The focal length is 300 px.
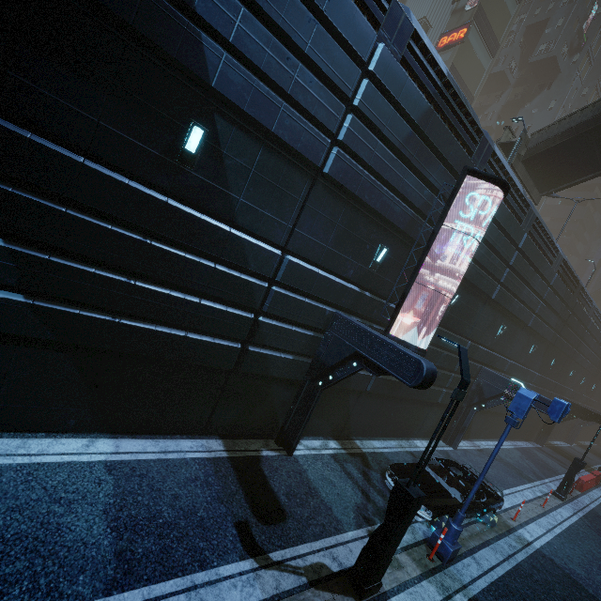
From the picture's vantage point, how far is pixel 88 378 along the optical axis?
6867 millimetres

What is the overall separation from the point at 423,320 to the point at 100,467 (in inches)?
458

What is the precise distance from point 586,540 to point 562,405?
11873 millimetres

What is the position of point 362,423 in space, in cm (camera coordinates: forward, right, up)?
(1309, 268, -538)

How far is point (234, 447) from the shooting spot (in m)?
9.09

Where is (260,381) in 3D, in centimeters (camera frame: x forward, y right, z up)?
(946, -126, -256)

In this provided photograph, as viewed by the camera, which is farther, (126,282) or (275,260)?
(275,260)

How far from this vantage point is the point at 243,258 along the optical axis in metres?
7.64

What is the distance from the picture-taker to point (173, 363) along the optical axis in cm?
779

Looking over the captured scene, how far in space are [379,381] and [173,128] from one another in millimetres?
10996

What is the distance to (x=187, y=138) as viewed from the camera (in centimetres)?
625

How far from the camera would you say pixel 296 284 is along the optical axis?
28.6 ft

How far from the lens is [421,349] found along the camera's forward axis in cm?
1088

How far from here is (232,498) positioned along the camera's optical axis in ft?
23.9

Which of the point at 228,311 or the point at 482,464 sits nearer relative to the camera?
the point at 228,311

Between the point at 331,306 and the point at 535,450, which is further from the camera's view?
the point at 535,450

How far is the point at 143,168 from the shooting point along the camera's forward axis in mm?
6137

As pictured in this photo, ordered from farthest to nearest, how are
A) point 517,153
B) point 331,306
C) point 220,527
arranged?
point 517,153 → point 331,306 → point 220,527

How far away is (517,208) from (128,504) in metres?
18.4

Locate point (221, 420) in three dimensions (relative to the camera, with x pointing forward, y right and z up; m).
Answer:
(9.15, -2.42, -3.65)

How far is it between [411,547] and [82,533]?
8051 mm

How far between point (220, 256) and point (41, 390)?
4764 millimetres

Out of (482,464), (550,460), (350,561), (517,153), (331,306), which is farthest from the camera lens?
(550,460)
